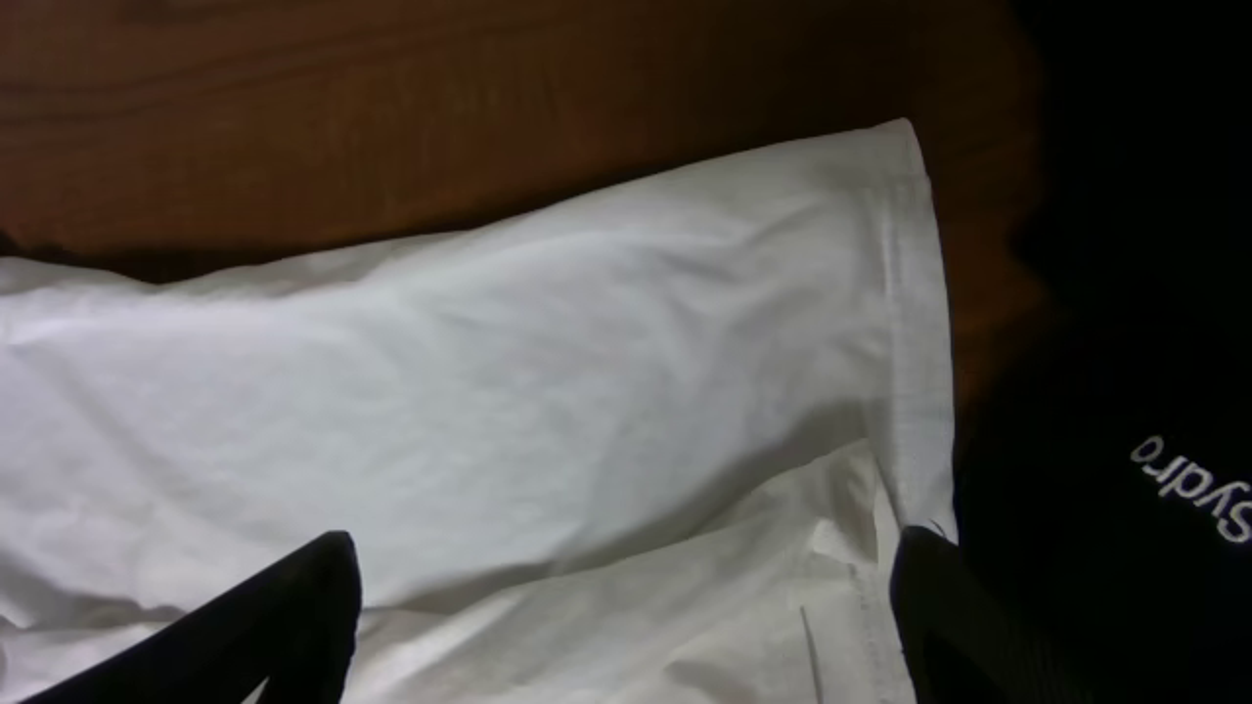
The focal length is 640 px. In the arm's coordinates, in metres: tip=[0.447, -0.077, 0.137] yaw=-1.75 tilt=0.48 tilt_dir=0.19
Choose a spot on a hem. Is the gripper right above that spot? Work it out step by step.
Hem: at (904, 294)
Spot straight below the gripper: (692, 448)
Error right in the image ~ 0.074 m
Error up in the image ~ 0.057 m
Image right, in the arm's axes = (cos(yaw), sin(yaw)) = (cos(-1.75), sin(-1.75)) = (-0.178, -0.984)
Image up, in the arm's axes = (-sin(yaw), cos(yaw)) = (0.984, -0.178)
Move = error right * image right + error up * image up = 0.074 * (-0.178, -0.984) + 0.057 * (0.984, -0.178) = (0.043, -0.083) m
Target = tip + move = (0.447, -0.077) + (0.043, -0.083) = (0.490, -0.160) m
Length of the move = sqrt(0.043**2 + (-0.083)**2) = 0.093 m
Lined up (within 0.02 m)? 0.093 >= 0.02, so no
